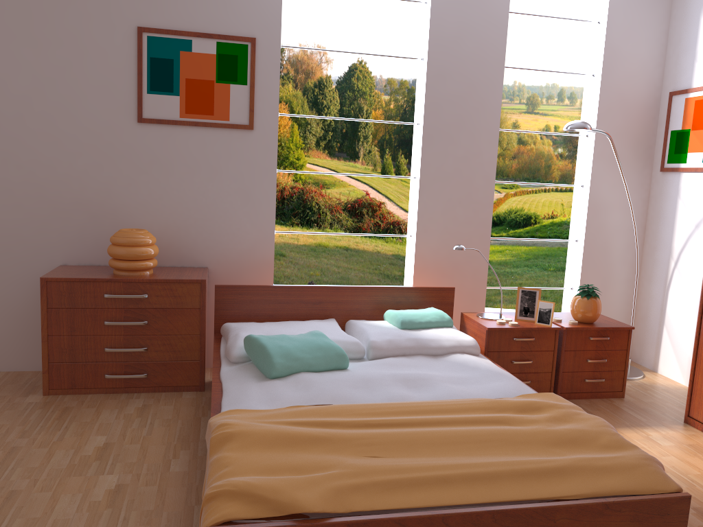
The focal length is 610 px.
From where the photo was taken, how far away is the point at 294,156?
569 centimetres

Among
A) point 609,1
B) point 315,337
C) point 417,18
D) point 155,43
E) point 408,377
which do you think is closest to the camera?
point 408,377

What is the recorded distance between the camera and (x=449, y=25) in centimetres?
371

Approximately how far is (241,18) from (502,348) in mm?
2362

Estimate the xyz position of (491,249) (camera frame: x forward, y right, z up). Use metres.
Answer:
(6.01, 1.39, 0.14)

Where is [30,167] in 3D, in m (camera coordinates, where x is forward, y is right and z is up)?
(3.35, -1.76, 0.53)

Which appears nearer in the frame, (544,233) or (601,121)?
(601,121)

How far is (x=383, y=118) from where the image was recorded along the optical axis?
5799mm

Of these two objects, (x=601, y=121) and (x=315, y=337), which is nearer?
(x=315, y=337)

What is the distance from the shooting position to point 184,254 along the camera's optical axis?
141 inches

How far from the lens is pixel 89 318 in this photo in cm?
314

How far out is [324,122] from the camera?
571 cm

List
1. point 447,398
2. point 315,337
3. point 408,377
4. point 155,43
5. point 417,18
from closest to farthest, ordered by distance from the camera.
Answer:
point 447,398 → point 408,377 → point 315,337 → point 155,43 → point 417,18

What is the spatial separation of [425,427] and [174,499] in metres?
0.95

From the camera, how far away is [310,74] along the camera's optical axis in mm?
5614

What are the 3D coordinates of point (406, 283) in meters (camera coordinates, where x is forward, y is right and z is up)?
(4.04, 0.37, -0.13)

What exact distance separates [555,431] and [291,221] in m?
3.98

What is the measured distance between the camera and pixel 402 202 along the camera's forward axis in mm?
5937

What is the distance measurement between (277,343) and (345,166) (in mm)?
3331

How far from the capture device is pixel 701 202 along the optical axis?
12.2ft

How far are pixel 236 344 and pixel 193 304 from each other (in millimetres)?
481

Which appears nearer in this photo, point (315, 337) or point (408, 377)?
point (408, 377)

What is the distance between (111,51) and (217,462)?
2.48m
